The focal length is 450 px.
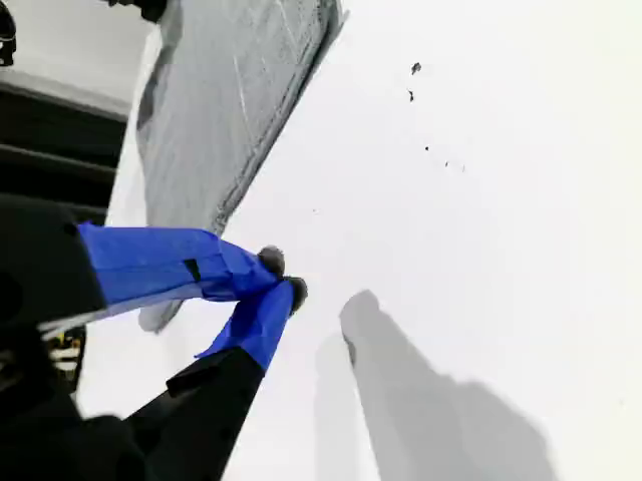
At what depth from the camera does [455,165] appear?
123 millimetres

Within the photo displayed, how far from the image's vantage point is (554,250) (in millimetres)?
99

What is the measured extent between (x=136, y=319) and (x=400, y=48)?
35.7cm

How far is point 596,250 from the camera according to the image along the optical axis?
0.09 meters

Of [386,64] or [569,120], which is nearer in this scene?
[569,120]

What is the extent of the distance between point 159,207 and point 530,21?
0.34m

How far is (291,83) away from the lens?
207 millimetres

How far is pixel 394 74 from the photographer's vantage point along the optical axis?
148 mm

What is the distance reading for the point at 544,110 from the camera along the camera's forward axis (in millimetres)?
105

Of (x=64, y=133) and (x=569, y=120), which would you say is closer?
(x=569, y=120)

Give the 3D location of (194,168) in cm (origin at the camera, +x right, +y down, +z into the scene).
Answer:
(-9.2, -5.1, 32.3)

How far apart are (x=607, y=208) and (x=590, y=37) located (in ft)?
0.13

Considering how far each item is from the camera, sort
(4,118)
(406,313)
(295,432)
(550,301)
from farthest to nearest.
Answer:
1. (4,118)
2. (295,432)
3. (406,313)
4. (550,301)

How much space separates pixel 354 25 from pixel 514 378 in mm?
135

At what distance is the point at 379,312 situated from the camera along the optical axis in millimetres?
141

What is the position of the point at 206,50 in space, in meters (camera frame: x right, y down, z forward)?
(-0.087, -0.140, 0.336)

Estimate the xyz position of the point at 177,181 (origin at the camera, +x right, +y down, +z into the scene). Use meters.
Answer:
(-0.115, -0.046, 0.356)

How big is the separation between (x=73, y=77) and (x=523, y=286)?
1640 mm

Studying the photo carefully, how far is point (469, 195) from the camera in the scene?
118 millimetres

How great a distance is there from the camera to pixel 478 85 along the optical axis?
12.0 centimetres

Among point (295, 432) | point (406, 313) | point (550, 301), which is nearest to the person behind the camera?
point (550, 301)

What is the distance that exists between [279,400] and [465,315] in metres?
0.10

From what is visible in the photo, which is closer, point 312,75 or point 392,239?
point 392,239
